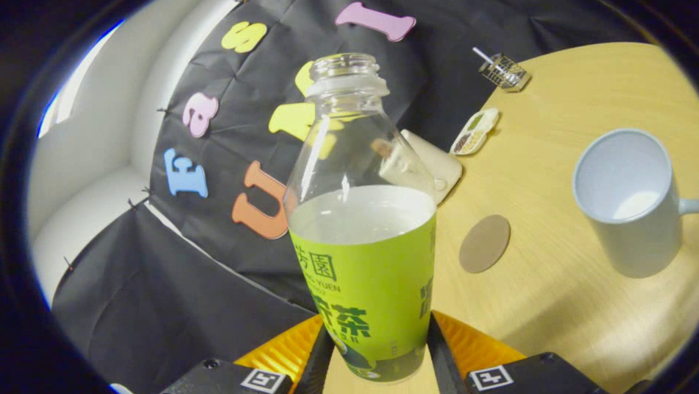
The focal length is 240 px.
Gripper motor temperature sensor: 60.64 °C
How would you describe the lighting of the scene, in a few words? Bright and fairly even
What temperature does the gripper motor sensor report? The gripper motor sensor reports a temperature of 60.64 °C.
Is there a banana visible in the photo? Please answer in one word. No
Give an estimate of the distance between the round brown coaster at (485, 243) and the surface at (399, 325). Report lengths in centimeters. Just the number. 28.2
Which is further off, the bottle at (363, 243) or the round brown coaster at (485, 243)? round brown coaster
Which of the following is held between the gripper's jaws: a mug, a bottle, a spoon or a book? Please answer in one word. Bottle
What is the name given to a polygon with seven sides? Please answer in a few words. A heptagon
